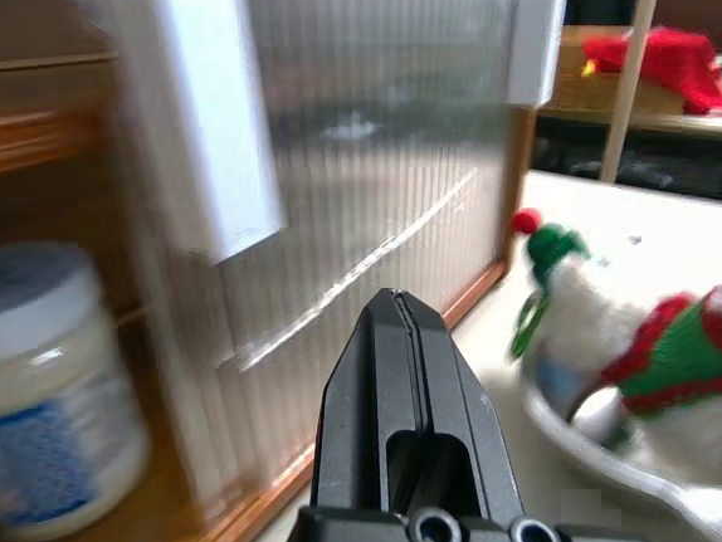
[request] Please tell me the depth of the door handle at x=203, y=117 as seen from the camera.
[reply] I'd estimate 10.3 cm.
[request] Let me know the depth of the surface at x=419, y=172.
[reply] It's about 22.5 cm away.
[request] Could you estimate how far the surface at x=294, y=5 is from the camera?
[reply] It's about 13.8 cm away.
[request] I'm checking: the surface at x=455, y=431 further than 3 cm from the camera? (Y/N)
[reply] Y
